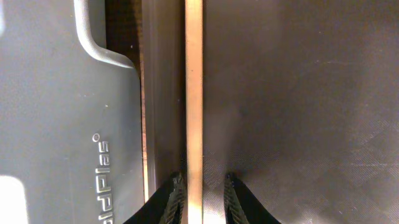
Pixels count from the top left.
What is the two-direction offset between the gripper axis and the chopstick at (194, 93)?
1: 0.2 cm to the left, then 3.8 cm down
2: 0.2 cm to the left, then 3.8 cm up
2

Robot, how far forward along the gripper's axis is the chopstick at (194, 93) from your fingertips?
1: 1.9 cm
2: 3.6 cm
1

